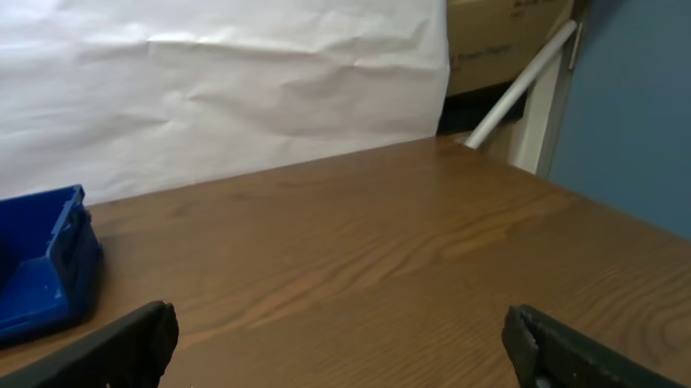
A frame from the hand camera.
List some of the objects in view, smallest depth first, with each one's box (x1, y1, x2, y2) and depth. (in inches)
blue plastic bin: [0, 185, 101, 347], 11.7 in
white paper sheet: [0, 0, 448, 203], 19.1 in
brown cardboard box: [447, 0, 573, 96], 27.3 in

